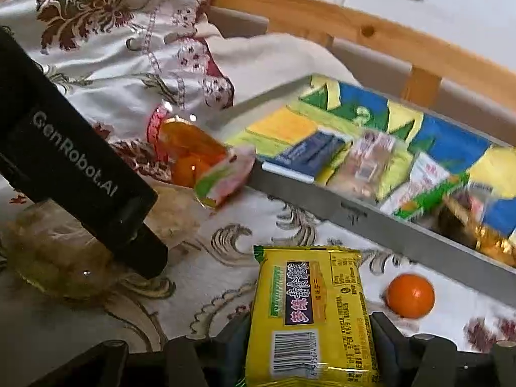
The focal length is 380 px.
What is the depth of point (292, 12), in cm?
54.4
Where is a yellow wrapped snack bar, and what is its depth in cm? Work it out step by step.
Position in the image: (312, 327)
Opposite edges: (251, 325), (370, 327)
Apparent span = √((370 − 251)² + (327 − 325)²) = 119 px
Real span ≈ 4.2 cm
Depth = focal length × real span ÷ apparent span = 380 × 4.2 ÷ 119 = 13.4 cm
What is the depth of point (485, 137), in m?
0.440
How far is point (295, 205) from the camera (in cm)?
32.2
